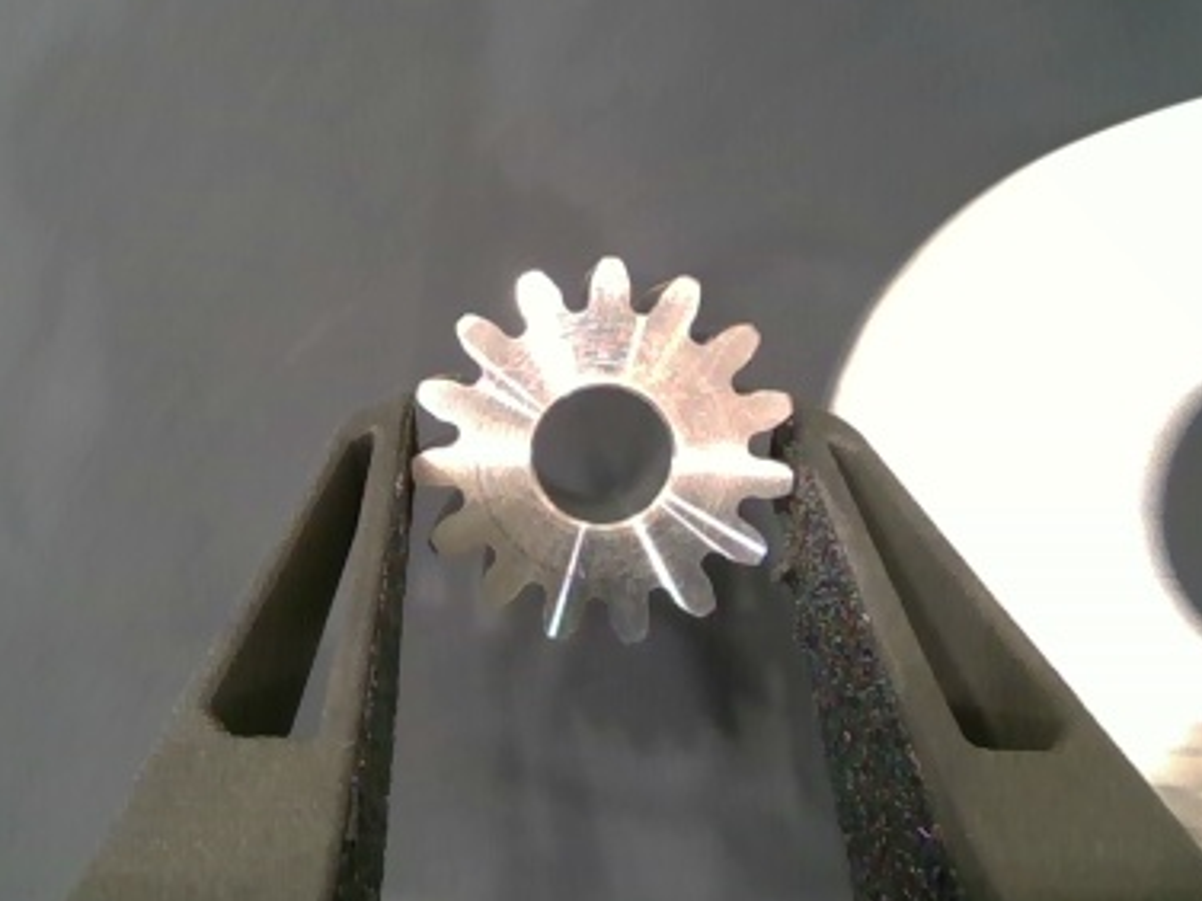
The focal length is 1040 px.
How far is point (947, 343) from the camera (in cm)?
17.3
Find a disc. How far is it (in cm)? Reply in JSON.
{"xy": [1178, 365], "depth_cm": 17.3}
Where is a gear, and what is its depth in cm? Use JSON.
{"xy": [602, 346], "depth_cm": 11.4}
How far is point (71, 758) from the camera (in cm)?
18.7
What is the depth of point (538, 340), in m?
0.114
